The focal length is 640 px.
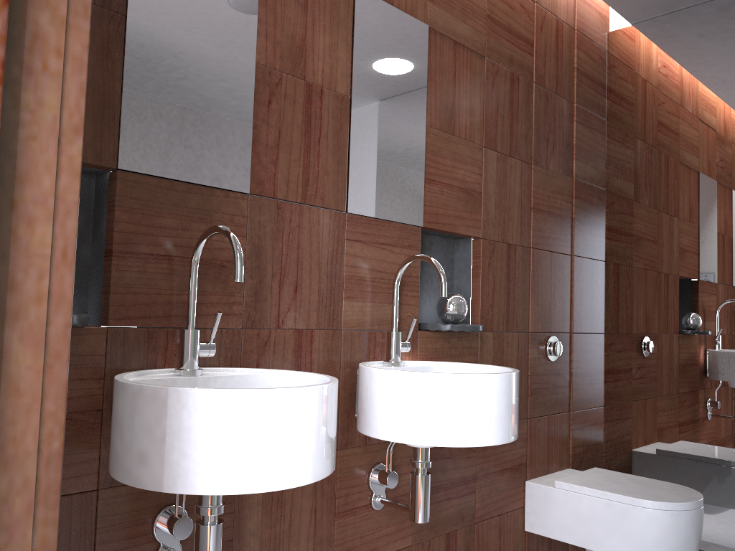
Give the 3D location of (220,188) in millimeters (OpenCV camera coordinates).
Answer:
(-335, -199, 1451)

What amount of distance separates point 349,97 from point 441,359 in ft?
2.76

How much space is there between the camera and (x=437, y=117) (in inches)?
79.6

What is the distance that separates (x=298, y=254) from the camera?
5.28ft

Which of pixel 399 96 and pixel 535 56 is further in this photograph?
pixel 535 56

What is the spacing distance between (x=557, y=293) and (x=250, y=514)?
1.53m

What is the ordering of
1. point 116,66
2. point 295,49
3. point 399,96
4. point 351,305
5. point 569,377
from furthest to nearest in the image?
1. point 569,377
2. point 399,96
3. point 351,305
4. point 295,49
5. point 116,66

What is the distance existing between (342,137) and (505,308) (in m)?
0.92

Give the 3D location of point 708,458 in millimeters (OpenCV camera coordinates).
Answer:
(1323, 710, 2473)

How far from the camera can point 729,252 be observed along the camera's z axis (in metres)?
2.47

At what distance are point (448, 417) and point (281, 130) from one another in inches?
31.6

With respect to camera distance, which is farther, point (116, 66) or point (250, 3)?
point (250, 3)

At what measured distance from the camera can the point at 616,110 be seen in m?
2.83

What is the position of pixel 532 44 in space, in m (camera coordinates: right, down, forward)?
(0.63, -0.89, 2.44)

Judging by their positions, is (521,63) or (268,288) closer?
(268,288)

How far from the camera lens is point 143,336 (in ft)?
4.31

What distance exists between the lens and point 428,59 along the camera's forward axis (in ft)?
6.55

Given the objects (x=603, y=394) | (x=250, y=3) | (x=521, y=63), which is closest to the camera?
(x=250, y=3)

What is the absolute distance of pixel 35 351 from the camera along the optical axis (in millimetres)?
550

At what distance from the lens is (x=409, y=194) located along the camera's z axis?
6.26 feet

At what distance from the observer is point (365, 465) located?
1759mm

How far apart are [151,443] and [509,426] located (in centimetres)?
86

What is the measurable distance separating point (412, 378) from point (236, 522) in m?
0.52
